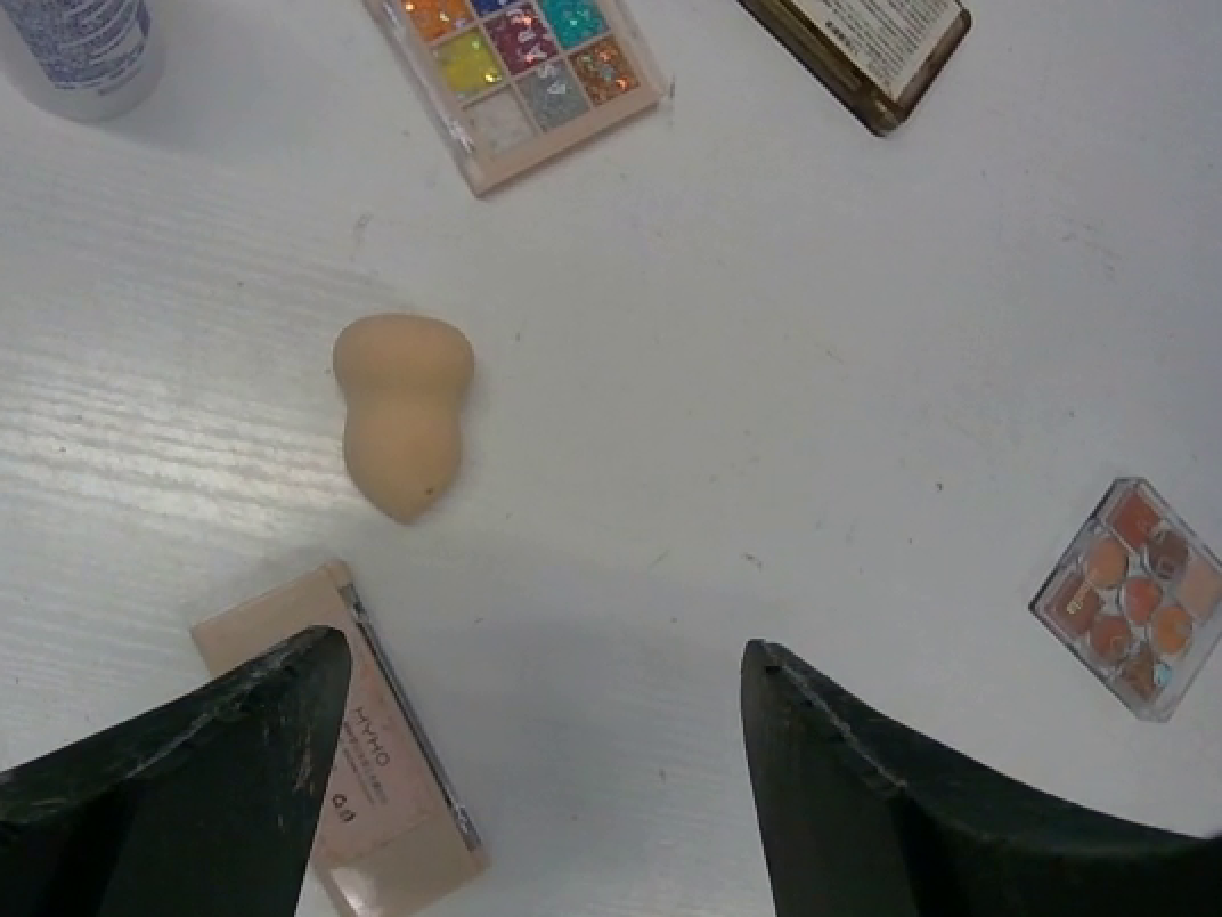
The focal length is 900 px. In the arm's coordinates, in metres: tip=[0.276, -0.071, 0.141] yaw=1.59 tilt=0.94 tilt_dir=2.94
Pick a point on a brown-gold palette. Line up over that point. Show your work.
Brown-gold palette: at (865, 33)
Going straight down, the gripper lands at: (433, 620)
Offset right in the image ≈ 0.138 m
Offset up in the image ≈ 0.196 m
Image right, in the arm's axes = (cos(yaw), sin(yaw)) = (cos(1.59), sin(1.59)) = (-0.019, 1.000)
Image up, in the arm's axes = (-sin(yaw), cos(yaw)) = (-1.000, -0.019)
Move = offset right * image right + offset up * image up = 0.138 * (-0.019, 1.000) + 0.196 * (-1.000, -0.019) = (-0.199, 0.134) m
Goal = tip + move = (0.276, -0.071) + (-0.199, 0.134) = (0.077, 0.063) m
Length of the move = sqrt((-0.199)^2 + 0.134^2) = 0.240 m
Already lined up (within 0.02 m)? 0.240 >= 0.02, so no
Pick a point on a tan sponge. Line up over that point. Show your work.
Tan sponge: at (400, 439)
Going straight down, the gripper lands at: (433, 620)
Offset right in the image ≈ -0.014 m
Offset up in the image ≈ 0.051 m
Image right, in the arm's axes = (cos(yaw), sin(yaw)) = (cos(1.59), sin(1.59)) = (-0.019, 1.000)
Image up, in the arm's axes = (-sin(yaw), cos(yaw)) = (-1.000, -0.019)
Move = offset right * image right + offset up * image up = -0.014 * (-0.019, 1.000) + 0.051 * (-1.000, -0.019) = (-0.051, -0.015) m
Goal = tip + move = (0.276, -0.071) + (-0.051, -0.015) = (0.225, -0.086) m
Length of the move = sqrt((-0.051)^2 + (-0.015)^2) = 0.053 m
Already lined up (within 0.02 m)? 0.053 >= 0.02, so no
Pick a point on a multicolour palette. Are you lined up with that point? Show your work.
Multicolour palette: at (514, 58)
Going straight down, the gripper lands at: (433, 620)
Offset right in the image ≈ 0.020 m
Offset up in the image ≈ 0.173 m
Image right, in the arm's axes = (cos(yaw), sin(yaw)) = (cos(1.59), sin(1.59)) = (-0.019, 1.000)
Image up, in the arm's axes = (-sin(yaw), cos(yaw)) = (-1.000, -0.019)
Move = offset right * image right + offset up * image up = 0.020 * (-0.019, 1.000) + 0.173 * (-1.000, -0.019) = (-0.173, 0.017) m
Goal = tip + move = (0.276, -0.071) + (-0.173, 0.017) = (0.103, -0.054) m
Length of the move = sqrt((-0.173)^2 + 0.017^2) = 0.174 m
Lined up (within 0.02 m)? 0.174 >= 0.02, so no
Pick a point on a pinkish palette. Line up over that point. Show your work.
Pinkish palette: at (352, 765)
Going straight down, the gripper lands at: (433, 620)
Offset right in the image ≈ -0.024 m
Offset up in the image ≈ -0.042 m
Image right, in the arm's axes = (cos(yaw), sin(yaw)) = (cos(1.59), sin(1.59)) = (-0.019, 1.000)
Image up, in the arm's axes = (-sin(yaw), cos(yaw)) = (-1.000, -0.019)
Move = offset right * image right + offset up * image up = -0.024 * (-0.019, 1.000) + (-0.042) * (-1.000, -0.019) = (0.042, -0.023) m
Goal = tip + move = (0.276, -0.071) + (0.042, -0.023) = (0.318, -0.094) m
Length of the move = sqrt(0.042^2 + (-0.023)^2) = 0.048 m
Already lined up (within 0.02 m)? 0.048 >= 0.02, so no
